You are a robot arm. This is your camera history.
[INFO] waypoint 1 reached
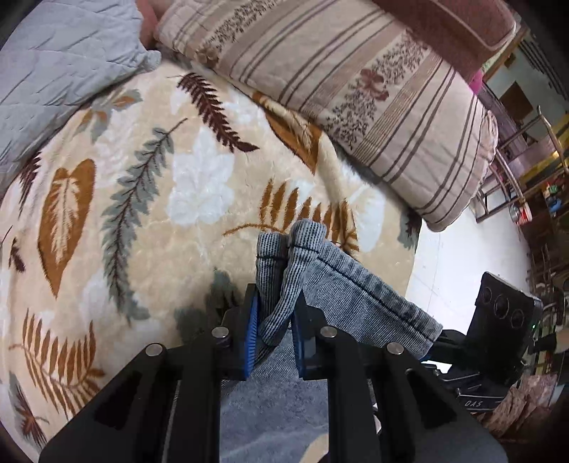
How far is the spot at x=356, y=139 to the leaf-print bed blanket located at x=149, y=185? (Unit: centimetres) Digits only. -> 28.7
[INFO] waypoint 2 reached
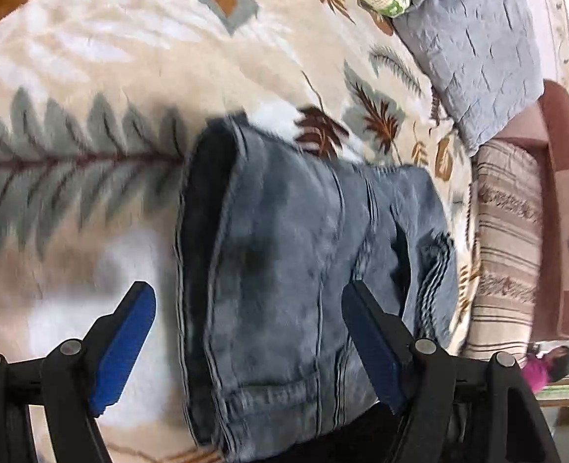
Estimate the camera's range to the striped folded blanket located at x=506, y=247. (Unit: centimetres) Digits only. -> 74.2
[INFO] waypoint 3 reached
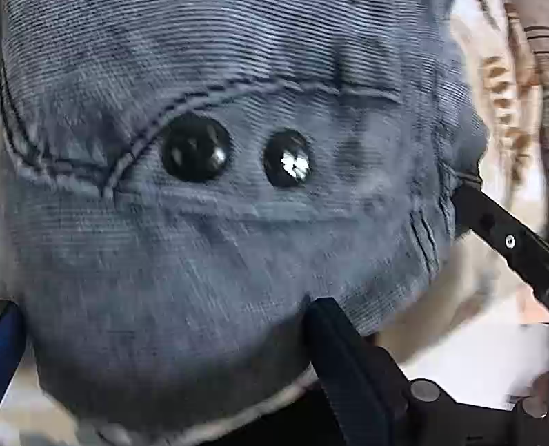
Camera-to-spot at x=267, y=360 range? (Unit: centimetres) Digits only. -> 11.4
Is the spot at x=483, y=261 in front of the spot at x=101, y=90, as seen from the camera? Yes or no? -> No.
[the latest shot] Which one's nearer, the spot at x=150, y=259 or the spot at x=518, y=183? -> spot at x=150, y=259
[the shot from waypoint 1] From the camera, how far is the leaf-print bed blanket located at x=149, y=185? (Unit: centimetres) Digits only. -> 23.2
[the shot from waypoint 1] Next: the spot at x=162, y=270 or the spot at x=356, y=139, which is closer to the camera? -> spot at x=162, y=270
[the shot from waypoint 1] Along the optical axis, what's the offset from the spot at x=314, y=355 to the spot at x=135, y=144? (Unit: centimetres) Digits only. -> 17.5
